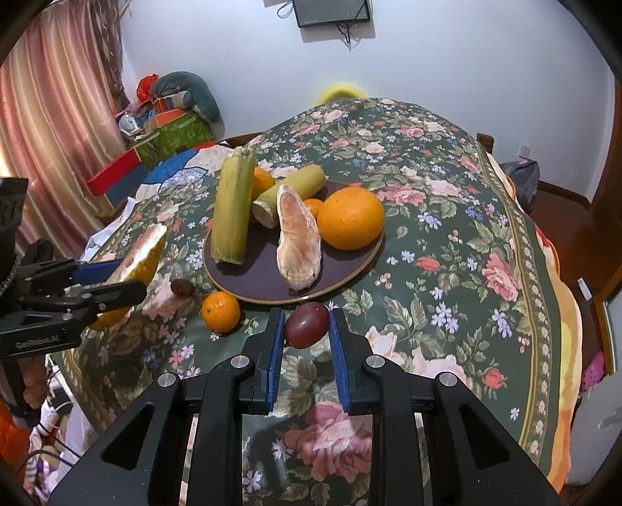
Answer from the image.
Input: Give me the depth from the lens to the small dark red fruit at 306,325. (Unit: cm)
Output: Roughly 11.2 centimeters from the viewpoint.
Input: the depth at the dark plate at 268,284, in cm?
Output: Estimated at 21.5 centimeters.
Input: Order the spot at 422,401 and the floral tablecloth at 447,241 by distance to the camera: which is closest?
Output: Closer: the spot at 422,401
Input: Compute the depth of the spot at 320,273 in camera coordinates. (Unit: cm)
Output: It's roughly 21.6 centimeters from the lens.
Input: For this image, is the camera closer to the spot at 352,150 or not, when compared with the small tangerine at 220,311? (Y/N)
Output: N.
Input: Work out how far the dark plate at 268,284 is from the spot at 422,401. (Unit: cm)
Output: Estimated: 17.1 centimeters.
